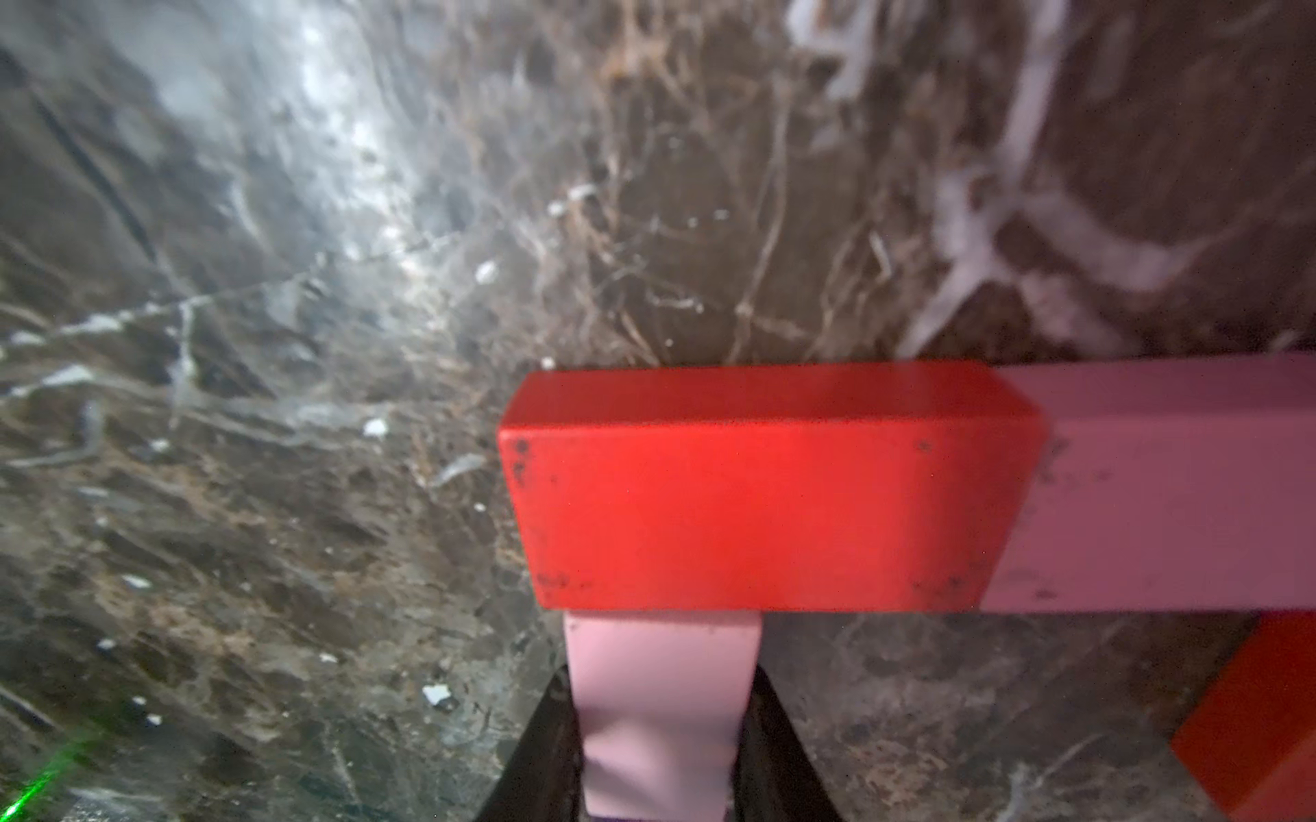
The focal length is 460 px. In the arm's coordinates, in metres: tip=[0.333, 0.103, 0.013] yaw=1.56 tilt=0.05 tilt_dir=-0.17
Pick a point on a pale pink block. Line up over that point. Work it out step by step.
Pale pink block: pixel (663, 748)
Spot straight below the gripper: (655, 685)
Offset right in the picture ~ 0.002 m
Offset up in the picture ~ 0.004 m
Picture right, in the arm's axes = (cos(yaw), sin(yaw)) = (cos(1.56), sin(1.56)) = (0.011, 1.000)
Picture up, in the arm's axes = (-sin(yaw), cos(yaw)) = (-1.000, 0.011)
Move = offset right * picture right + offset up * picture up = 0.002 * (0.011, 1.000) + 0.004 * (-1.000, 0.011) = (-0.004, 0.002) m
New position = tip + move = (0.333, 0.103) + (-0.004, 0.002) = (0.329, 0.105) m
Distance to move = sqrt((-0.004)**2 + 0.002**2) = 0.004 m
Lined up to begin with (within 0.02 m)? 0.004 < 0.02, so yes
